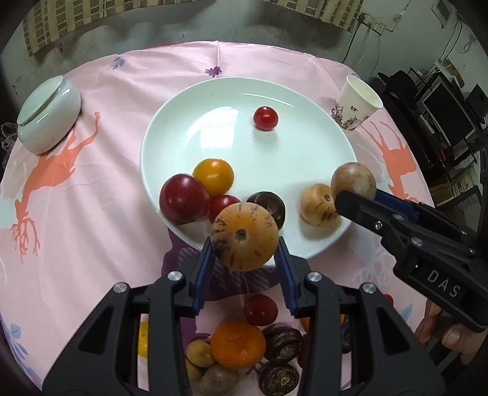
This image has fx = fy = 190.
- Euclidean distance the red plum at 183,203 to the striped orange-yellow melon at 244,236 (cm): 5.5
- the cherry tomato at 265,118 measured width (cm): 3.3
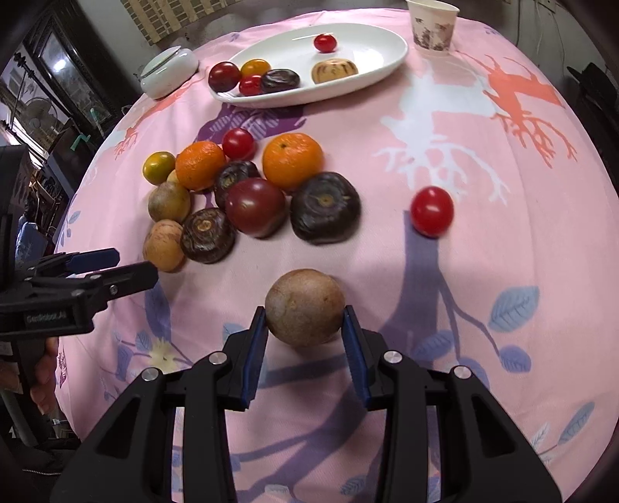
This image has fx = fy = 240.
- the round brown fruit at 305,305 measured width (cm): 3.8
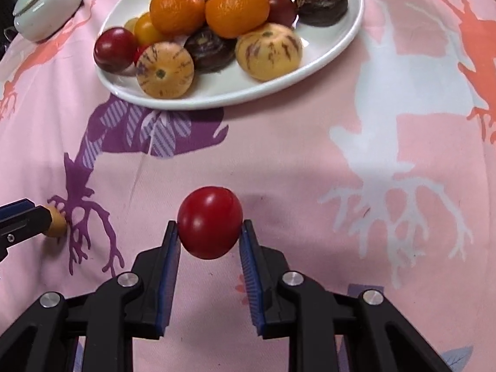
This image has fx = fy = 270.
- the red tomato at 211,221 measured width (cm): 2.8
